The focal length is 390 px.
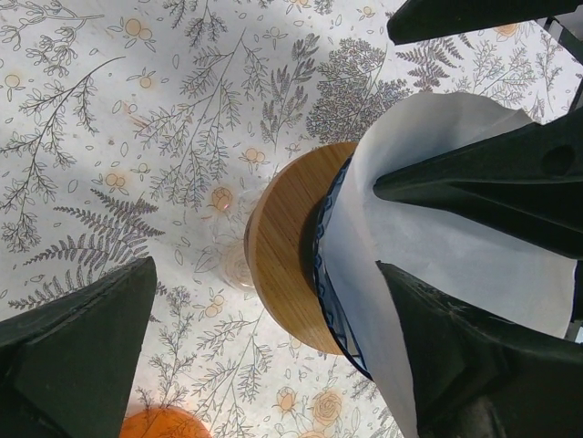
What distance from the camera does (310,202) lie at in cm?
17.7

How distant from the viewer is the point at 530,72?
0.429 metres

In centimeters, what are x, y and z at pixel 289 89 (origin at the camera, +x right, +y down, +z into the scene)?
(-0.3, -10.9, 33.4)

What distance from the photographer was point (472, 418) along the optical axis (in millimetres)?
78

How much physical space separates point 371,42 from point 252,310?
0.858 feet

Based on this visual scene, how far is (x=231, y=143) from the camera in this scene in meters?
0.315

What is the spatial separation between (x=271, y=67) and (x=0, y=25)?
198mm

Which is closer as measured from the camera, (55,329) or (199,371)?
(55,329)

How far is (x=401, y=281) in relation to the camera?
12.1 cm

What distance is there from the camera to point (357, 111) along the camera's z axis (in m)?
0.356

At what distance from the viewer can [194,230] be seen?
303 mm

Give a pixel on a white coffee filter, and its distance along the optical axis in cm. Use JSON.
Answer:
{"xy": [444, 246], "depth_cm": 15.7}

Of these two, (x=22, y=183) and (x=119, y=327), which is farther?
(x=22, y=183)

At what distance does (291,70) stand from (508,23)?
0.624 ft

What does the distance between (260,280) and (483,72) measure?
35.9cm

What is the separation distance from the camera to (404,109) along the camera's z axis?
0.453ft

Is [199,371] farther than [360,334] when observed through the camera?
Yes

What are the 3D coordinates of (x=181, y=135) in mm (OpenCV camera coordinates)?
(-86, -65, 301)

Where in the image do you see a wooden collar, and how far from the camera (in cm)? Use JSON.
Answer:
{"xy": [291, 264], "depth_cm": 17.4}
